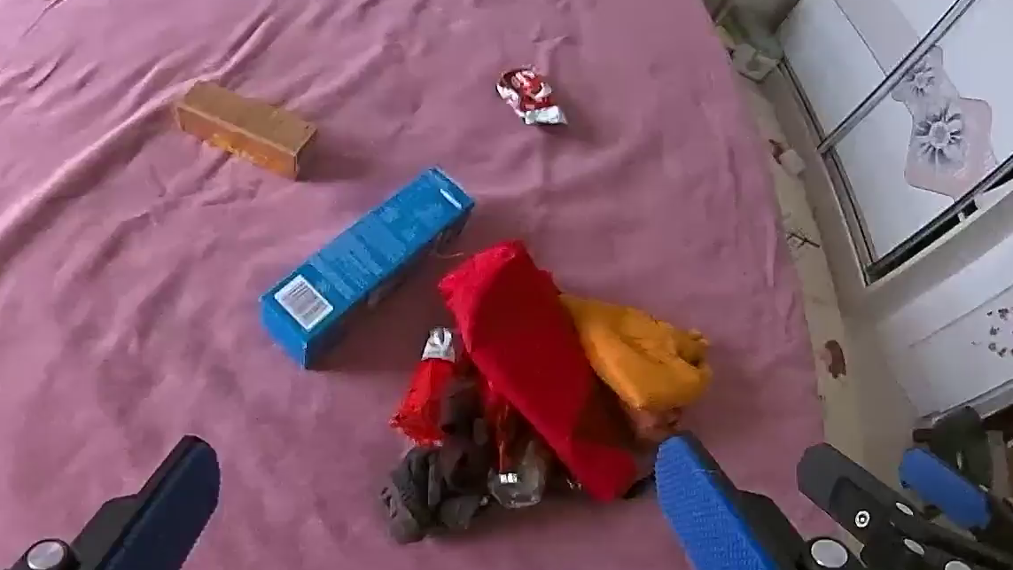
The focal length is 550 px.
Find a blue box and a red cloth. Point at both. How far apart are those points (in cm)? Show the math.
Blue box: at (354, 269), depth ~ 36.7 cm
Red cloth: at (511, 317), depth ~ 36.2 cm
Offset in the image plane ~ 11.1 cm
Depth offset = 36.7 - 36.2 = 0.5 cm
Total distance = sqrt(offset in the image plane**2 + depth offset**2) = sqrt(11.1**2 + 0.5**2) = 11.1 cm
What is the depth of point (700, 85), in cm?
67.6
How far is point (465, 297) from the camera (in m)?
0.35
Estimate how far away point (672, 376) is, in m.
0.36
